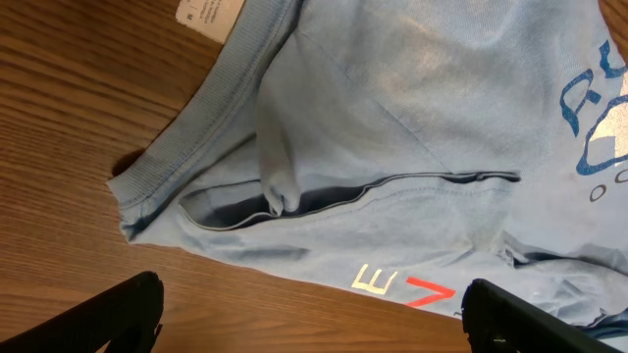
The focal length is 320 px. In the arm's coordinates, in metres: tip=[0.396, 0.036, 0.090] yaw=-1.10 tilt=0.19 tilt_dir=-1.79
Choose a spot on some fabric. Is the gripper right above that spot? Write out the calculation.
Fabric: pixel (385, 162)
Where the gripper would land: (289, 147)
Gap right in the image ~ 0.053 m
Gap up in the image ~ -0.010 m
Image right, in the arm's axes = (cos(yaw), sin(yaw)) = (cos(-1.10), sin(-1.10)) = (0.454, -0.891)
Image up, in the arm's axes = (-sin(yaw), cos(yaw)) = (0.891, 0.454)
Move = gap right * image right + gap up * image up = 0.053 * (0.454, -0.891) + (-0.010) * (0.891, 0.454) = (0.015, -0.052) m
New position = tip + move = (0.396, 0.036) + (0.015, -0.052) = (0.411, -0.016) m
Distance to move = sqrt(0.015**2 + (-0.052)**2) = 0.054 m
Lined up (within 0.02 m)? 0.054 >= 0.02, so no
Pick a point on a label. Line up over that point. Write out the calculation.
Label: pixel (208, 15)
Where the gripper would land: (289, 147)
Gap right in the image ~ -0.032 m
Gap up in the image ~ 0.065 m
Image right, in the arm's axes = (cos(yaw), sin(yaw)) = (cos(-1.10), sin(-1.10)) = (0.454, -0.891)
Image up, in the arm's axes = (-sin(yaw), cos(yaw)) = (0.891, 0.454)
Move = gap right * image right + gap up * image up = -0.032 * (0.454, -0.891) + 0.065 * (0.891, 0.454) = (0.043, 0.058) m
New position = tip + move = (0.396, 0.036) + (0.043, 0.058) = (0.439, 0.094) m
Distance to move = sqrt(0.043**2 + 0.058**2) = 0.072 m
Lined up before the move (within 0.02 m)? 0.072 >= 0.02, so no
